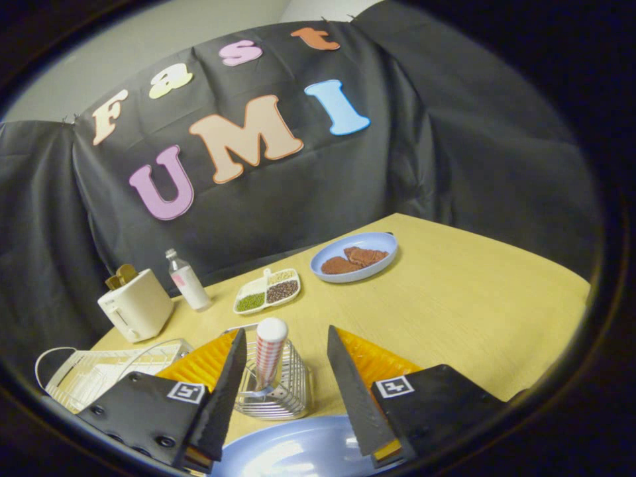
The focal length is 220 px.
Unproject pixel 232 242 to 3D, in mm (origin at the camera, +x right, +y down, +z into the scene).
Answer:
(-332, 18, 804)

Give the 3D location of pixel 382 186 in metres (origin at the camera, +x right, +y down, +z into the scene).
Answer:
(0.233, -0.210, 0.727)

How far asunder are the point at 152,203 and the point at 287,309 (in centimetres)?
78.1

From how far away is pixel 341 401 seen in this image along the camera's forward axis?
156 mm

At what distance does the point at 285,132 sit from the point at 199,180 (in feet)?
1.284

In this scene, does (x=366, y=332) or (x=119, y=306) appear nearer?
(x=366, y=332)

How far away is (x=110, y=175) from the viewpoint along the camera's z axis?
0.597 metres

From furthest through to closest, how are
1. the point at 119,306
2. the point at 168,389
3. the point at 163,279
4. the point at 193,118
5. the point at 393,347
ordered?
the point at 163,279, the point at 193,118, the point at 119,306, the point at 393,347, the point at 168,389

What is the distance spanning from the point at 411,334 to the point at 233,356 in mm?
209

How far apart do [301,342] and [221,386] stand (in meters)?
0.223

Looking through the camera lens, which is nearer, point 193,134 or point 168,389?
point 168,389

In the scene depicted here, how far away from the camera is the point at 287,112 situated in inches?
27.00

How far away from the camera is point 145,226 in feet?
2.328

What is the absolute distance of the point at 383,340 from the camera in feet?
0.747

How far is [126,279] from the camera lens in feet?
1.302

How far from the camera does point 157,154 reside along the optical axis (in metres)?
0.648

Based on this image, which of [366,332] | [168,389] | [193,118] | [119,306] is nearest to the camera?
[168,389]

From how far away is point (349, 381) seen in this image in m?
0.086

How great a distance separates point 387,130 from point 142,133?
1017 mm

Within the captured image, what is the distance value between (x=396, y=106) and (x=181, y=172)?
2.952ft

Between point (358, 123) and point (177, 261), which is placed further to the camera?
point (358, 123)

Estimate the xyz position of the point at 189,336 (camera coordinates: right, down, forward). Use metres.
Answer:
(-0.267, 0.241, 0.358)

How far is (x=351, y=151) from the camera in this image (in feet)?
2.353
